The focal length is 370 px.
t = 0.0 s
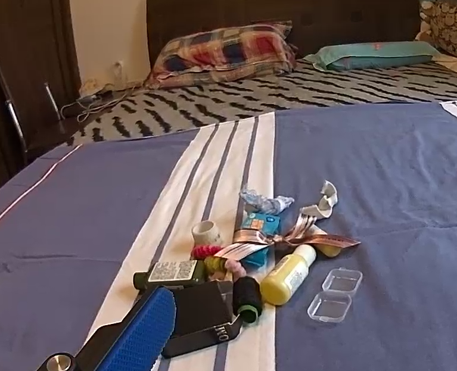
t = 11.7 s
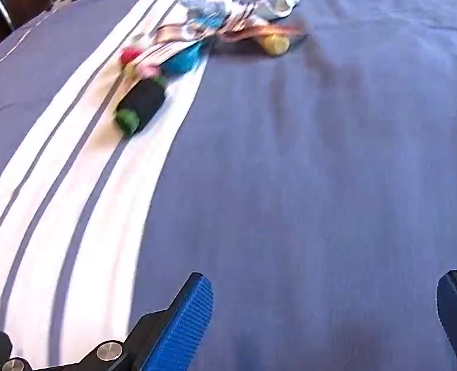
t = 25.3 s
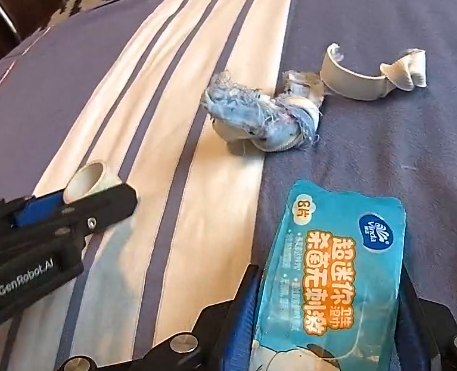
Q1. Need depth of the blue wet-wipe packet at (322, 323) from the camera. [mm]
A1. 95

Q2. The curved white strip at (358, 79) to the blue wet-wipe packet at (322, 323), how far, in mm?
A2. 130

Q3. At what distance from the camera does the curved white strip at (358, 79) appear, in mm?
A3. 176

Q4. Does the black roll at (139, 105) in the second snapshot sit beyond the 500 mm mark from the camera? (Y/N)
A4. N.

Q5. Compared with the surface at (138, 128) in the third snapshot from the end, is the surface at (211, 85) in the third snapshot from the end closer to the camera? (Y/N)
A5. N.

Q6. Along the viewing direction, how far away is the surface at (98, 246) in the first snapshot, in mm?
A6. 506

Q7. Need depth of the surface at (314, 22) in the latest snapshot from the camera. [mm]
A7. 266

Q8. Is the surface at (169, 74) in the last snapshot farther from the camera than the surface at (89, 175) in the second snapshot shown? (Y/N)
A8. Y.

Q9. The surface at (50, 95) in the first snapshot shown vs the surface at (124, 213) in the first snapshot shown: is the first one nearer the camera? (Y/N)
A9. N.

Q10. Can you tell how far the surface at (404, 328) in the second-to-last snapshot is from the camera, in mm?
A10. 119

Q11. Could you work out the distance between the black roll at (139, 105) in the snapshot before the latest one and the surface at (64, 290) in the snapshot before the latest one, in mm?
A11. 138

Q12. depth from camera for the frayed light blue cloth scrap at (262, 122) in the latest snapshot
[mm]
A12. 169

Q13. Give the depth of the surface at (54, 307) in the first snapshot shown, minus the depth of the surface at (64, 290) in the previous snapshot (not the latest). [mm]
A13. 216

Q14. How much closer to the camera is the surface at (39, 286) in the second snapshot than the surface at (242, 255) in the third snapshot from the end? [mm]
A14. 193

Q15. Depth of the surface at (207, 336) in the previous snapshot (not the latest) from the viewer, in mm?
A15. 143

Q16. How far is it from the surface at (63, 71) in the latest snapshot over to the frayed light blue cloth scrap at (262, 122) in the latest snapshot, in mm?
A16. 380

